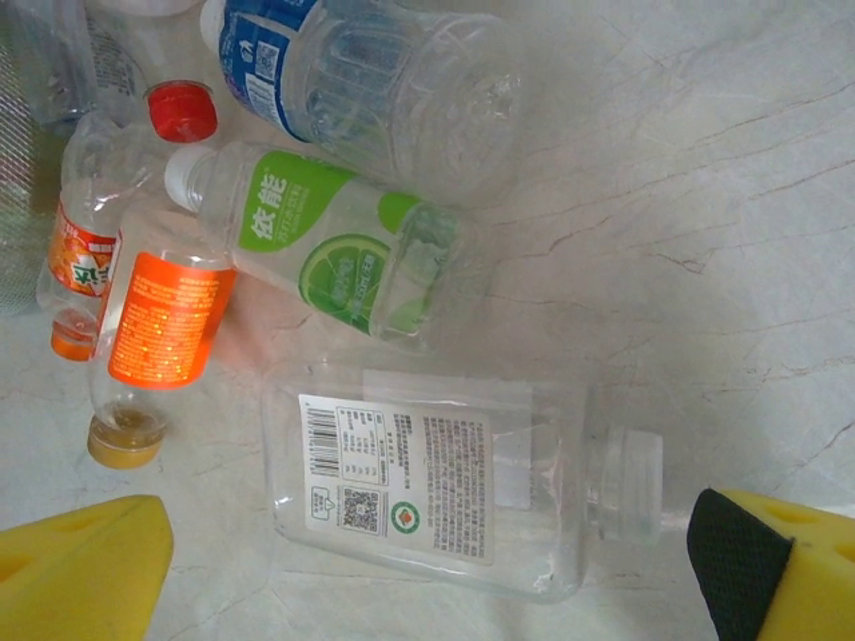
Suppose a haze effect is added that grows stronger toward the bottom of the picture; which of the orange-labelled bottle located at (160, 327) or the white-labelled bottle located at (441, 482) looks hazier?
The white-labelled bottle
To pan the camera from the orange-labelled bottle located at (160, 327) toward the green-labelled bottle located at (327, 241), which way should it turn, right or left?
Right
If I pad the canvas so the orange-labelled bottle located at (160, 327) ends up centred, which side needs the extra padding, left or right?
Left
